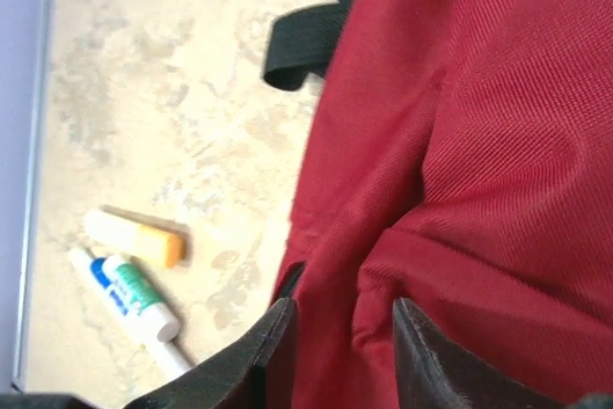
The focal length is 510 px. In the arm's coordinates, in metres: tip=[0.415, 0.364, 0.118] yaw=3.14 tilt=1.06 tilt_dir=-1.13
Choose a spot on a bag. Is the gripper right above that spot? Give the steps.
Bag: pixel (567, 170)
Spot straight below the gripper: (379, 305)
Offset right in the picture ≈ 0.058 m
Offset up in the picture ≈ 0.037 m
Picture right, in the arm's axes = (cos(yaw), sin(yaw)) = (cos(3.14), sin(3.14)) = (-1.000, 0.002)
Picture up, in the arm's axes = (-sin(yaw), cos(yaw)) = (-0.002, -1.000)
Move = offset right × picture right + offset up × picture up = 0.058 × (-1.000, 0.002) + 0.037 × (-0.002, -1.000) = (-0.058, -0.037) m
Goal = tip + move = (0.415, 0.364) + (-0.058, -0.037) = (0.357, 0.327) m
Length of the move = √((-0.058)² + (-0.037)²) = 0.069 m
Lined up (within 0.02 m)? 0.069 ≥ 0.02, so no
